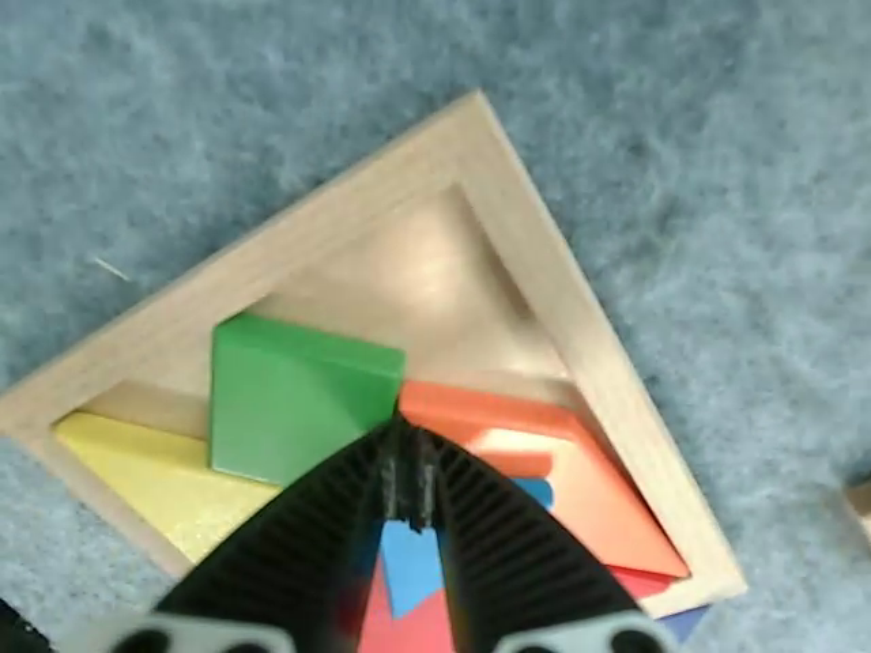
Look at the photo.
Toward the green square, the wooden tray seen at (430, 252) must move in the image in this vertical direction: down.
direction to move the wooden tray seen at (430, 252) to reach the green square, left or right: left
